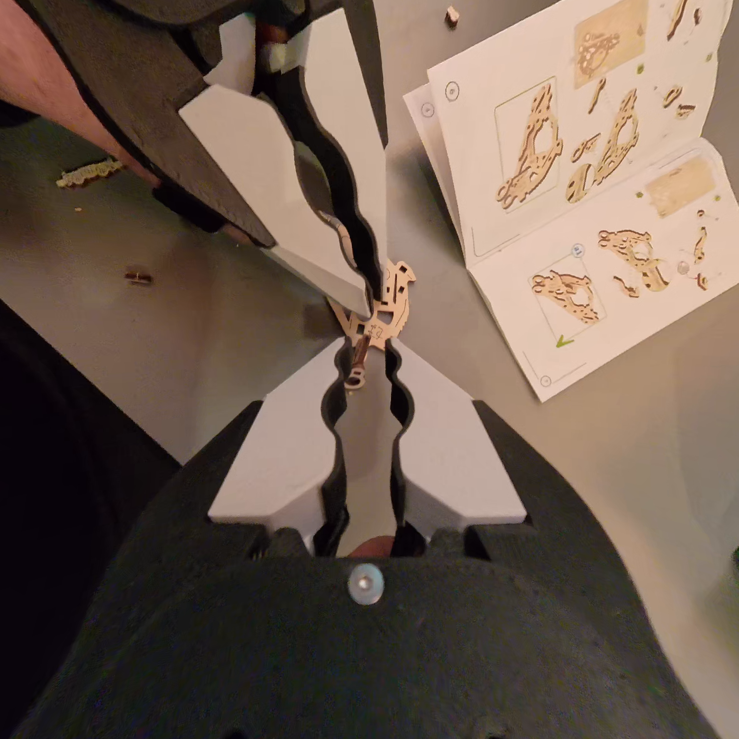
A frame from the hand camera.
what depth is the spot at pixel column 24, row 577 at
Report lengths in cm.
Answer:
Around 14.8 centimeters.
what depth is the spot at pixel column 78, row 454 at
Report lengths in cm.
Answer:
Around 16.7 centimeters.
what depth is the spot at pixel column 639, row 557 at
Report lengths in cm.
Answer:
Around 18.8 centimeters.
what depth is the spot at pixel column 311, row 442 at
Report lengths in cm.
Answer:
Around 7.9 centimeters.
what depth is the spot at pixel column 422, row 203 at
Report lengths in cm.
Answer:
Around 17.4 centimeters.
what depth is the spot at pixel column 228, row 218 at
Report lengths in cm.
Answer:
Around 9.5 centimeters.
